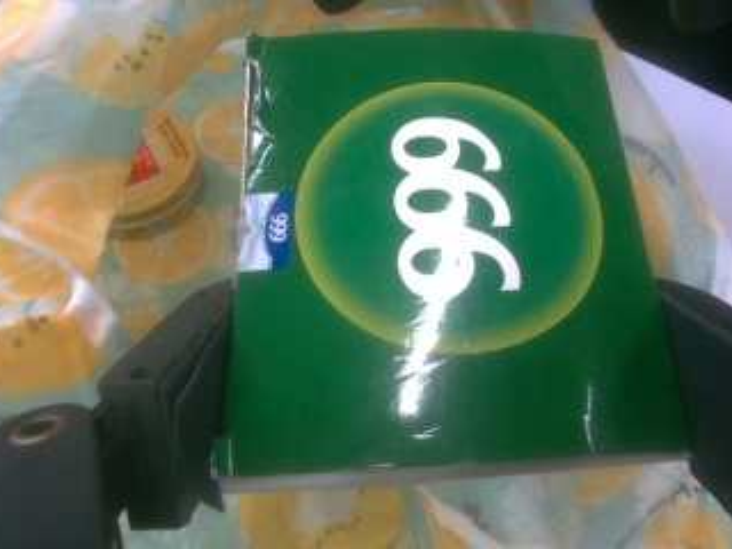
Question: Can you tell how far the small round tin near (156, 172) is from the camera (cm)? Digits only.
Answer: 24.9

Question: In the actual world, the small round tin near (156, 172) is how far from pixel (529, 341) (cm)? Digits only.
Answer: 22.4

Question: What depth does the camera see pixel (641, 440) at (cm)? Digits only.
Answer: 7.1

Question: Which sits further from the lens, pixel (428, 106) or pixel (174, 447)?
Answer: pixel (428, 106)

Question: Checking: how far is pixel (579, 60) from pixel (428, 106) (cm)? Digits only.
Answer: 3.2

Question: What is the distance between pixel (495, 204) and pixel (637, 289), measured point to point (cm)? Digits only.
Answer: 2.7

